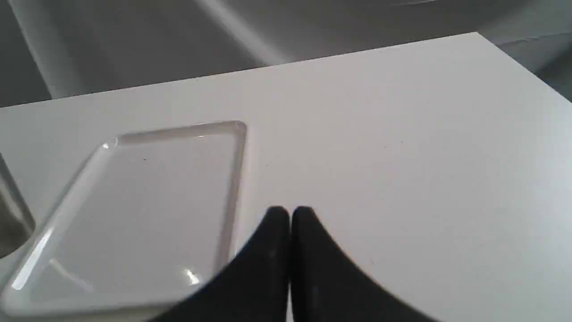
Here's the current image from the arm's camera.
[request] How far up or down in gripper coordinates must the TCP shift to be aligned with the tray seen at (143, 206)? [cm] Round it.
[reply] down 13
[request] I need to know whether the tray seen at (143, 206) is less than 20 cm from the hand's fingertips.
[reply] no
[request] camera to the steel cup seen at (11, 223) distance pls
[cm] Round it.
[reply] 37
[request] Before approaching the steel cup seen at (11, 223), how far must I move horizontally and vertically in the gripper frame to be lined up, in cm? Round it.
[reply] left 26, then down 13
